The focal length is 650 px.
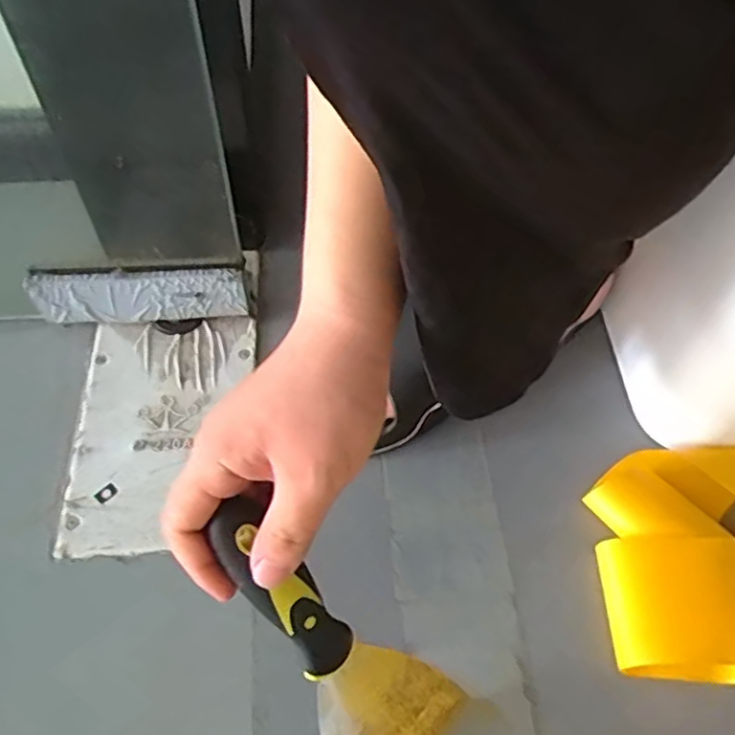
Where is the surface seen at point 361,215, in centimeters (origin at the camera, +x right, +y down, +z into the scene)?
(-0.3, -7.0, 29.9)

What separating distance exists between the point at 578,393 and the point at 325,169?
0.29 m

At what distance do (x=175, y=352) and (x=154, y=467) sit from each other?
96mm

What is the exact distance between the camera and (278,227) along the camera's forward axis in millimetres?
585

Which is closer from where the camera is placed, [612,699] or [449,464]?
[612,699]

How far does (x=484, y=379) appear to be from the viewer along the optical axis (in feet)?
1.25

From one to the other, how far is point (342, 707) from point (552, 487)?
8.19 inches

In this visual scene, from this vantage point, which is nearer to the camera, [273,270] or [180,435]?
[180,435]

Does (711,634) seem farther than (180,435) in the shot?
No

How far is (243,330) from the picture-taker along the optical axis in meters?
0.53

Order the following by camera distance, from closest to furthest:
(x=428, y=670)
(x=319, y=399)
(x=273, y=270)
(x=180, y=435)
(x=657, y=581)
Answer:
(x=319, y=399) < (x=428, y=670) < (x=657, y=581) < (x=180, y=435) < (x=273, y=270)

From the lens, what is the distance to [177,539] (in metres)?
0.29

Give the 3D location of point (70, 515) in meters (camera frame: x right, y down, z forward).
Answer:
(-0.202, 0.101, 0.442)

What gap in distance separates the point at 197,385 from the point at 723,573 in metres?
0.39

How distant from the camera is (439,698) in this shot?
1.241 ft

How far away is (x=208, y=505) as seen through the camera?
29.4 centimetres

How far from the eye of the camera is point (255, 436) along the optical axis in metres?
0.28

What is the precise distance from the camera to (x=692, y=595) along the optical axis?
408mm

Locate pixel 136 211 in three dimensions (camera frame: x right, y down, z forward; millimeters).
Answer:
(-184, -124, 517)

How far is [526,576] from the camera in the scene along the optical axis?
0.42 meters

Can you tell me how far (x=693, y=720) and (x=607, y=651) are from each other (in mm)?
58

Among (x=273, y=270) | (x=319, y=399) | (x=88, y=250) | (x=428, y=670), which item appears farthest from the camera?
(x=88, y=250)

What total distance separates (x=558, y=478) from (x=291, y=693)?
0.23 meters
